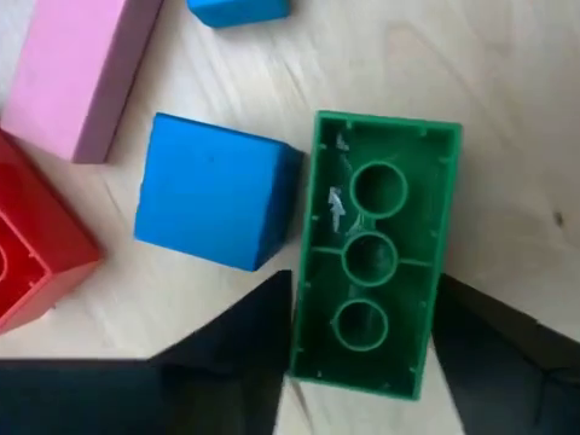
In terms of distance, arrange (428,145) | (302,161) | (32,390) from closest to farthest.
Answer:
(32,390)
(428,145)
(302,161)

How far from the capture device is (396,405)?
11.3cm

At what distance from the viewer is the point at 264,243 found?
87 millimetres

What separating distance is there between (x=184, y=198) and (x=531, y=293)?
0.308 ft

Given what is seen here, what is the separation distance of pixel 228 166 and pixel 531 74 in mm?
81

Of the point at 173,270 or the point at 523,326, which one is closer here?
the point at 523,326

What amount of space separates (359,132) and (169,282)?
0.245ft

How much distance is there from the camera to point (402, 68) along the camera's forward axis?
0.10 metres

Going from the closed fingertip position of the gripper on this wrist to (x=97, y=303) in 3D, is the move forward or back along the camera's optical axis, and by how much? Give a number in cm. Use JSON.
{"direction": "forward", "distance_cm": 2.1}

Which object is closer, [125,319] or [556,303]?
[556,303]

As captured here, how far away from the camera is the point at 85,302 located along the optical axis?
130mm

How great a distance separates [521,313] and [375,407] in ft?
0.19

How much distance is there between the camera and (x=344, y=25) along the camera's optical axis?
105 millimetres

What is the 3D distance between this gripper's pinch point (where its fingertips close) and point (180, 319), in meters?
0.05

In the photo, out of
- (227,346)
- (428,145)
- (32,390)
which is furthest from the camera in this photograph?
(428,145)

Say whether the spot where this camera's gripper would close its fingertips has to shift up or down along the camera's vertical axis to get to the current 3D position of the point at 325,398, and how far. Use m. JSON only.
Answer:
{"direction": "down", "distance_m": 0.035}

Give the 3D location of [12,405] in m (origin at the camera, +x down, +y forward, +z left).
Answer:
(0.018, 0.038, 0.026)

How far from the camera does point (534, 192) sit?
10.0 centimetres

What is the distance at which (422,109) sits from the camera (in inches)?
4.07

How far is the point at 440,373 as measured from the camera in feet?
0.36

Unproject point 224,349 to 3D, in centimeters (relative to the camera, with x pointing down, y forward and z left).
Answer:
(2.1, 6.4, 1.1)

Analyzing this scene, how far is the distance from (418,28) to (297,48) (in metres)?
0.03

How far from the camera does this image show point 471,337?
2.99 inches

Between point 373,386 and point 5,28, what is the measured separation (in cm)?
14.9

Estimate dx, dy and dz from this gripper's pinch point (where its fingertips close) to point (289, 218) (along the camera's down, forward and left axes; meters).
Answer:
(-0.020, 0.001, 0.017)

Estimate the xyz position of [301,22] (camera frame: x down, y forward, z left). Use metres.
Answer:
(-0.054, 0.107, -0.003)
